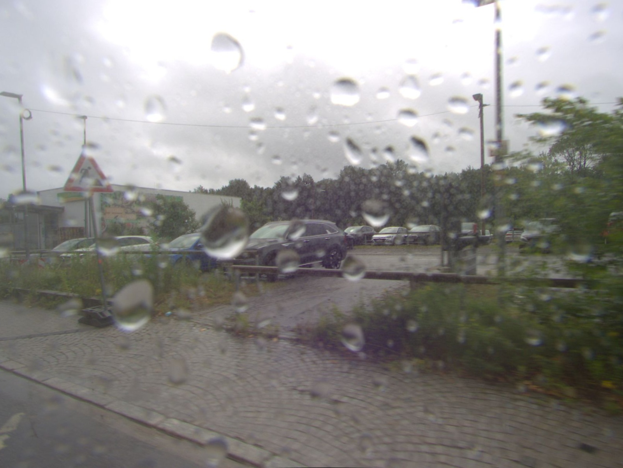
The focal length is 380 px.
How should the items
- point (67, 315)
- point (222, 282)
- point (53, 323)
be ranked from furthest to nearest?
point (222, 282) → point (67, 315) → point (53, 323)

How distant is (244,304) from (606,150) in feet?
21.2

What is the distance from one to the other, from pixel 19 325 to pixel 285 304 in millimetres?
4846

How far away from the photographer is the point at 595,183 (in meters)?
3.70

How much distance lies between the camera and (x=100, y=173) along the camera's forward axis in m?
6.88

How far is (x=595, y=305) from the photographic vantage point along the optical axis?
3.83 metres

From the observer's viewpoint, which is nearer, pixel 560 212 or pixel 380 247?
pixel 560 212

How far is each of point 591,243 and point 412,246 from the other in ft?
68.0

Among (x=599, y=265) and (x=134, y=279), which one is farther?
(x=134, y=279)

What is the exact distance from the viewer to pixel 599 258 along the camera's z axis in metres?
3.75

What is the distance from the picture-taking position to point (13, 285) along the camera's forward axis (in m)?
10.1

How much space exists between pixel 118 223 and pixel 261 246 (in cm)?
4568

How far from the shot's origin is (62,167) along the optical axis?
6.49 m

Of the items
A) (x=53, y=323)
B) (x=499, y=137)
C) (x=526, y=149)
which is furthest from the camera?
(x=53, y=323)

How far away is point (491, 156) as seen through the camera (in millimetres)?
5355

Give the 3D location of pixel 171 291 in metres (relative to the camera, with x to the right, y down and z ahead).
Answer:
(-2.99, 1.20, 8.25)

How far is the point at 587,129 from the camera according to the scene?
348 centimetres

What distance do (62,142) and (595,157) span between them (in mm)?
7448

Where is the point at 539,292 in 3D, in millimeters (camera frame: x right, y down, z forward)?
(2365, 585, 3893)

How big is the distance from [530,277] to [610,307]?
0.75 metres

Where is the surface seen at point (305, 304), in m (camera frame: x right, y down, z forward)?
(-0.12, 1.33, 7.53)

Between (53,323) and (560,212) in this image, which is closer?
(560,212)

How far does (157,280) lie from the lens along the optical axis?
8364 mm
